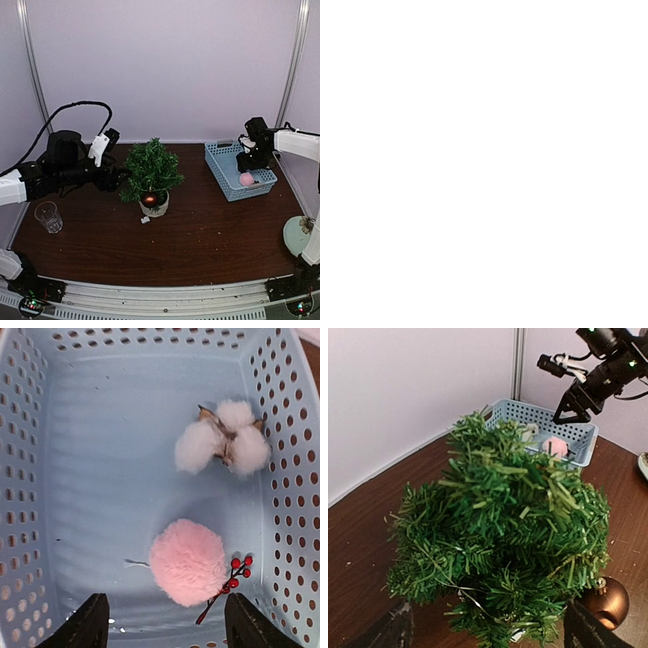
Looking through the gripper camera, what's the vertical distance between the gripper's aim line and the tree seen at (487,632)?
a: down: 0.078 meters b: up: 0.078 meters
a
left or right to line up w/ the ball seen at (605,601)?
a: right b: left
a
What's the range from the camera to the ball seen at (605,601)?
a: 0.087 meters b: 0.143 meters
b
